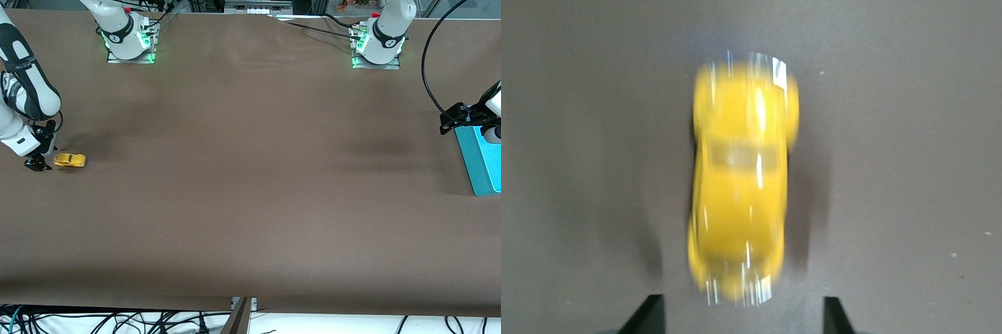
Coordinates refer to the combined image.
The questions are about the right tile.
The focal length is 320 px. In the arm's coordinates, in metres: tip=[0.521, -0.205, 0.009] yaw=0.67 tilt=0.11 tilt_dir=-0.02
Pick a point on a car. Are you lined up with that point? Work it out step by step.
Car: pixel (741, 183)
Going straight down, the gripper lands at: (746, 303)
Offset right in the image ≈ -0.002 m
Offset up in the image ≈ 0.069 m
Image right, in the arm's axes = (cos(yaw), sin(yaw)) = (cos(0.67), sin(0.67)) = (0.784, 0.621)
Image up, in the arm's axes = (-sin(yaw), cos(yaw)) = (-0.621, 0.784)
Move = offset right * image right + offset up * image up = -0.002 * (0.784, 0.621) + 0.069 * (-0.621, 0.784) = (-0.044, 0.053) m
Target = tip + move = (0.521, -0.205) + (-0.044, 0.053) = (0.477, -0.152) m
Distance to move = sqrt((-0.044)^2 + 0.053^2) = 0.069 m
Lined up (within 0.02 m)? 0.069 >= 0.02, so no
